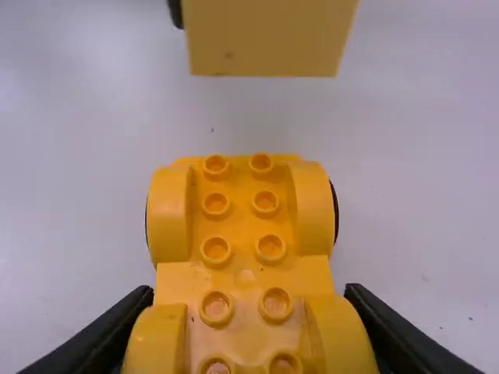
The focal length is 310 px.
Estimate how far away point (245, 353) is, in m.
0.075
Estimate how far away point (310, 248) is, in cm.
9.0
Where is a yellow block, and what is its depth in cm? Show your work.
Pixel: (269, 40)
Edges: (186, 38), (347, 38)
Size in pixels = 347 - 186 = 161 px
True size ~ 3.2 cm
Distance from the camera = focal length * true size / size in pixels = 310 * 3.2 / 161 = 6.2 cm
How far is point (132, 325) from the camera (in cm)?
7.6
